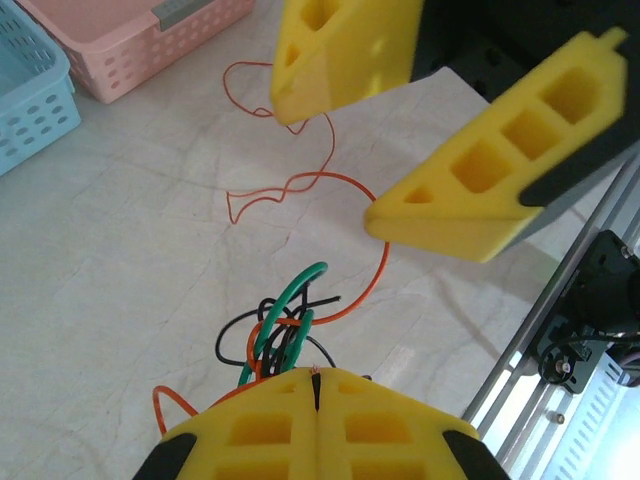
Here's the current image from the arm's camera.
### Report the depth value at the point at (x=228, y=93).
38.4 cm

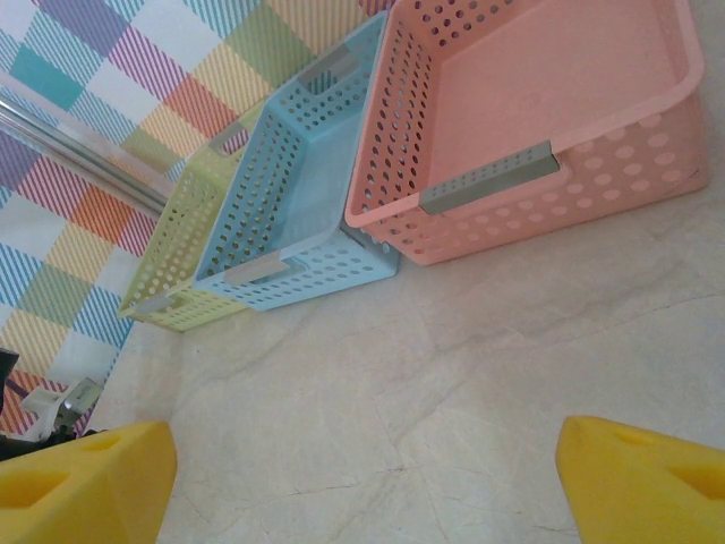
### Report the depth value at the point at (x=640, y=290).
24.1 cm

